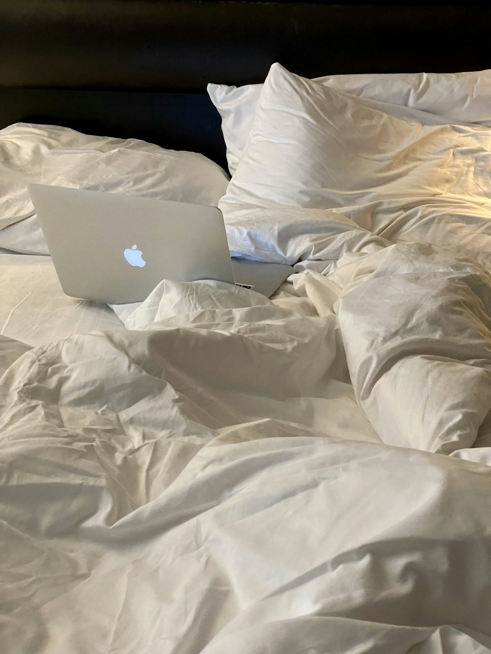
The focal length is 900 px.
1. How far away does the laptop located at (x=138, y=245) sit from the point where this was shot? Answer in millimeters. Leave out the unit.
1379
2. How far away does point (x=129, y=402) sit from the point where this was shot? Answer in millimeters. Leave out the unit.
1102
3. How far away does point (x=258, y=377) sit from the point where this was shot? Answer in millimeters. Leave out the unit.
1175
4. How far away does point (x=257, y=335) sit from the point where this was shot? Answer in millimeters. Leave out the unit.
1210
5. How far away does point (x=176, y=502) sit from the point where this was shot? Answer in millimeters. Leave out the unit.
953
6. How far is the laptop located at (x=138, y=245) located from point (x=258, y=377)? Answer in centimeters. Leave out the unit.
33.2
